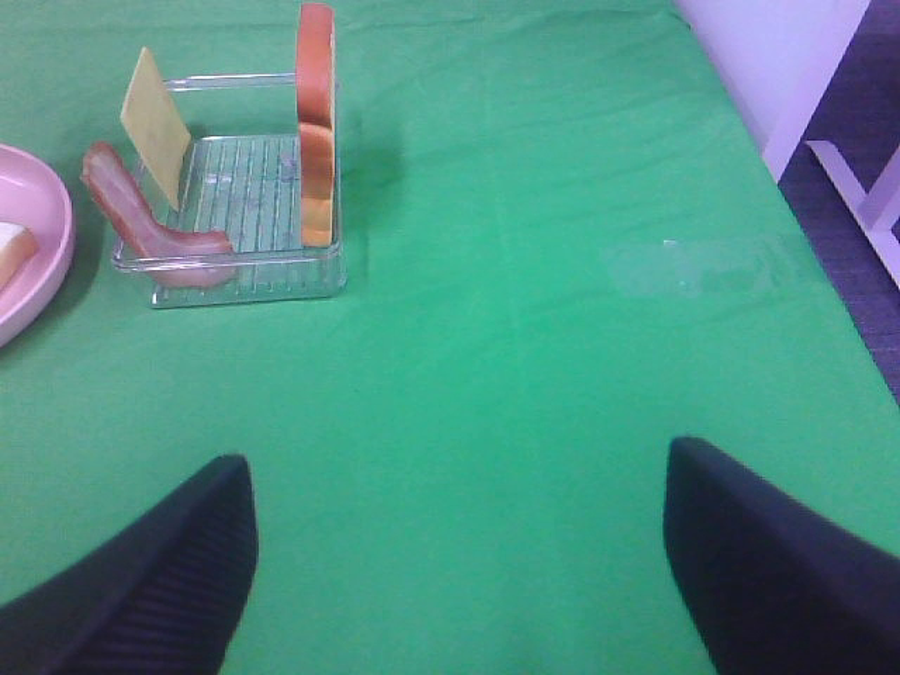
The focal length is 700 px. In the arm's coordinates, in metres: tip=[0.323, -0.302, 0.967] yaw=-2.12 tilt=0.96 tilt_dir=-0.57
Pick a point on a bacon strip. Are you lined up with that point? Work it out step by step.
Bacon strip: pixel (107, 179)
Spot straight below the gripper: below the picture
Error right in the picture ≈ -0.187 m
Error up in the picture ≈ 0.255 m
Picture right, in the arm's axes = (cos(yaw), sin(yaw)) = (cos(-2.12), sin(-2.12)) = (-0.522, -0.853)
Picture up, in the arm's axes = (-sin(yaw), cos(yaw)) = (0.853, -0.522)
Move = error right × picture right + error up × picture up = -0.187 × (-0.522, -0.853) + 0.255 × (0.853, -0.522) = (0.315, 0.026) m
Target = tip + move = (0.323, -0.302) + (0.315, 0.026) = (0.638, -0.276) m
Distance to move = √(0.315² + 0.026²) = 0.316 m
Lined up (within 0.02 m)? 0.316 ≥ 0.02, so no
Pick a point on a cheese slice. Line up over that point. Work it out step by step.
Cheese slice: pixel (17, 239)
Spot straight below the gripper: below the picture
Error right in the picture ≈ -0.261 m
Error up in the picture ≈ 0.252 m
Picture right, in the arm's axes = (cos(yaw), sin(yaw)) = (cos(-2.12), sin(-2.12)) = (-0.522, -0.853)
Picture up, in the arm's axes = (-sin(yaw), cos(yaw)) = (0.853, -0.522)
Move = error right × picture right + error up × picture up = -0.261 × (-0.522, -0.853) + 0.252 × (0.853, -0.522) = (0.351, 0.091) m
Target = tip + move = (0.323, -0.302) + (0.351, 0.091) = (0.674, -0.211) m
Distance to move = √(0.351² + 0.091²) = 0.363 m
Lined up to begin with (within 0.02 m)? 0.363 ≥ 0.02, so no
